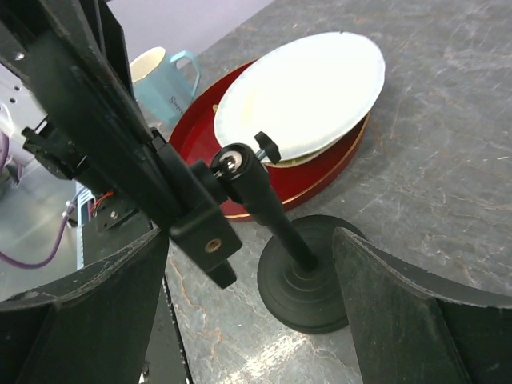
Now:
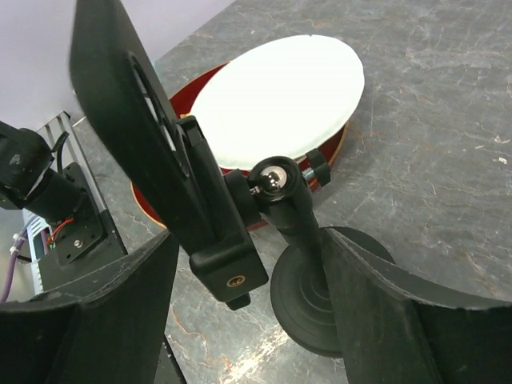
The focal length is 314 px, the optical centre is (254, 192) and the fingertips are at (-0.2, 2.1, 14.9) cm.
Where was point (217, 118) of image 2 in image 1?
[242, 110]
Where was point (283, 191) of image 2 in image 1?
[239, 171]
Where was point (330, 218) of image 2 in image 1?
[335, 215]
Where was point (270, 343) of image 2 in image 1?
[260, 324]
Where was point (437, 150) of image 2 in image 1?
[456, 158]
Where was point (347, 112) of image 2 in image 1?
[360, 113]
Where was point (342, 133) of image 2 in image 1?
[359, 133]
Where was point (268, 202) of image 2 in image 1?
[228, 182]
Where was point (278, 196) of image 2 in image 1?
[235, 175]
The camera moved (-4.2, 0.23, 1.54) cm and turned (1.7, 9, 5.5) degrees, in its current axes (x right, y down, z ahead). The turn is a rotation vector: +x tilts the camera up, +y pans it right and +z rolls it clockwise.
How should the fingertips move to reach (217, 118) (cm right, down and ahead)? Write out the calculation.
In image 1: (242, 110)
Lens distortion: small
With the camera's turn undone = (242, 110) rotated by (-1.7, -9, -5.5) degrees = (185, 122)
Disparity in x = 185 − 217 = -32 px
Pixels from centre = 185 − 254 = -69 px
Depth = (focal length × move right − pixels from centre × move ahead) / disparity = (314 × (-4.2) − (-69) × 1.54) / (-32) = (-1318.8 − (-106.26)) / (-32) = -1212.54 / (-32) = 37.9 cm
Right of the camera = (x − centre x) × depth / focal length = (217 − 254) × 37.9 / 314 = -4.5 cm
Down from the camera = (y − centre y) × depth / focal length = (118 − 192) × 37.9 / 314 = -8.9 cm
Offset = (right, down, depth) − fingertips = (-4.5, -8.9, 37.9) − (-0.2, 2.1, 14.9) = (-4.3, -11.0, 23.0) cm
If I closed now, would that point be between the fingertips? no
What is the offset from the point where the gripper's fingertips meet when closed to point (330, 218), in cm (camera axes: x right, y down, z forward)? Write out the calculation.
In image 1: (335, 215)
Lens distortion: small
With the camera's turn undone = (335, 215) rotated by (-1.7, -9, -5.5) degrees = (286, 218)
Disparity in x = 286 − 330 = -44 px
Pixels from centre = 286 − 254 = 32 px
Depth = (focal length × move right − pixels from centre × move ahead) / disparity = (314 × (-4.2) − 32 × 1.54) / (-44) = (-1318.8 − 49.28) / (-44) = -1368.08 / (-44) = 31.1 cm
Right of the camera = (x − centre x) × depth / focal length = (330 − 254) × 31.1 / 314 = 7.5 cm
Down from the camera = (y − centre y) × depth / focal length = (218 − 192) × 31.1 / 314 = 2.6 cm
Offset = (right, down, depth) − fingertips = (7.5, 2.6, 31.1) − (-0.2, 2.1, 14.9) = (7.7, 0.5, 16.2) cm
If I closed now, would that point be between the fingertips? no
